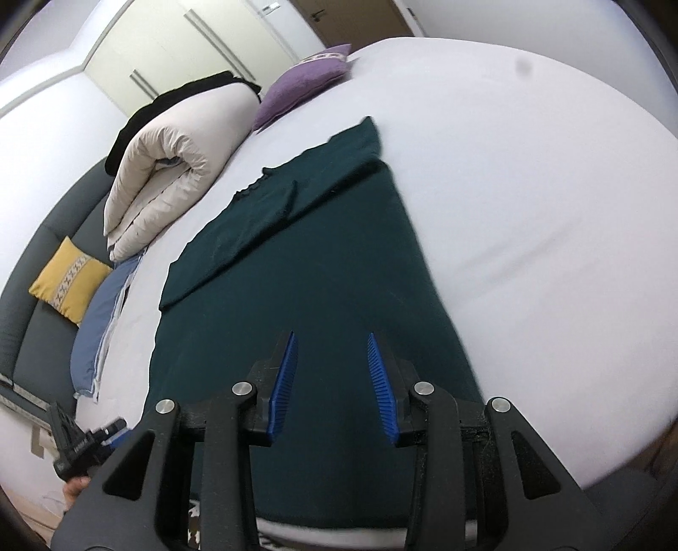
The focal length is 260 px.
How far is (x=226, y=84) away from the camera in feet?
3.224

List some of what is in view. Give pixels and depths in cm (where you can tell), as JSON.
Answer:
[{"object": "rolled beige duvet", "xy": [170, 170], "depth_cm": 80.8}, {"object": "purple cushion", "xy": [305, 81], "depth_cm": 71.3}, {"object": "dark grey headboard", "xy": [38, 254]}, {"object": "blue pillow", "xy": [100, 318]}, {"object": "yellow cushion", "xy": [68, 280]}]

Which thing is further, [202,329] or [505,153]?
[202,329]

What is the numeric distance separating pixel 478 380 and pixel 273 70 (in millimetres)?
2730

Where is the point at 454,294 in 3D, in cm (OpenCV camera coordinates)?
(9.2, 1.4, 18.2)

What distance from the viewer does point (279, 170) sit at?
478mm

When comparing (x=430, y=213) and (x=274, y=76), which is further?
(x=274, y=76)

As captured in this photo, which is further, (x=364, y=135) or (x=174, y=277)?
(x=174, y=277)

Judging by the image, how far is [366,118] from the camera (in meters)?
0.395

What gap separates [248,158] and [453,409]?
826mm

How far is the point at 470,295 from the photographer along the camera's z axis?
0.572ft

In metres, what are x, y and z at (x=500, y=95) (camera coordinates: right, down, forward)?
(0.239, -0.258, 0.245)

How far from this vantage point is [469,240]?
19.5 centimetres

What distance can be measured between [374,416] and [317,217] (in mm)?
240

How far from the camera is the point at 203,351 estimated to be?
0.306m

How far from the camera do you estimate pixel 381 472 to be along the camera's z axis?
13.4cm

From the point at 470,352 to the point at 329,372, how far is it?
107mm

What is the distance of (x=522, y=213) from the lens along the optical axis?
17.4 centimetres
